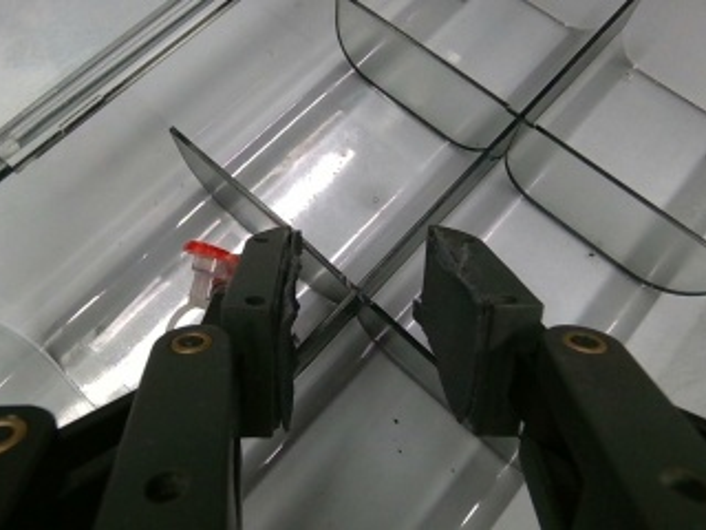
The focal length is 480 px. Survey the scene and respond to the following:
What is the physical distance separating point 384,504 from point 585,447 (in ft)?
0.23

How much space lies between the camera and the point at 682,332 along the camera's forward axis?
127 millimetres

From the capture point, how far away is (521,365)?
2.70 inches

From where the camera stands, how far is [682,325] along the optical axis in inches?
5.03

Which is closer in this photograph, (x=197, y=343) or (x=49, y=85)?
(x=197, y=343)

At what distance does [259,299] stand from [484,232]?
0.08m

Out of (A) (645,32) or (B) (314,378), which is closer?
(B) (314,378)

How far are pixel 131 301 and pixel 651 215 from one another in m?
0.13

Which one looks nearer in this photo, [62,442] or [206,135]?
[62,442]

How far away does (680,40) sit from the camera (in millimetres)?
161

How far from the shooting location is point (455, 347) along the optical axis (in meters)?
0.08

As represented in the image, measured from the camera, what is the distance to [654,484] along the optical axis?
44mm

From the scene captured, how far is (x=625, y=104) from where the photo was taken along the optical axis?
150 mm

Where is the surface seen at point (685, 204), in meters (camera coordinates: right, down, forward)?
(0.093, -0.017, 0.139)

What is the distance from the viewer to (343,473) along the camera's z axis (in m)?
0.11

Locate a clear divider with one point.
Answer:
[223, 184]

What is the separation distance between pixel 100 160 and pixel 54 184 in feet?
0.05

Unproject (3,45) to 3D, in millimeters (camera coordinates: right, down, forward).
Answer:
(-115, -72, 150)
